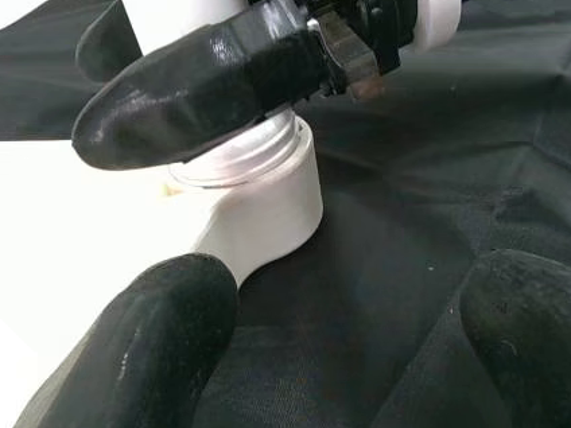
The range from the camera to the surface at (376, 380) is 156mm.
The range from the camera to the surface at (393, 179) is 236mm.
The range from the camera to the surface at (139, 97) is 128mm.
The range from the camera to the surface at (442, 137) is 253mm.
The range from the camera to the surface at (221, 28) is 132mm.
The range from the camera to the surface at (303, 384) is 162mm.
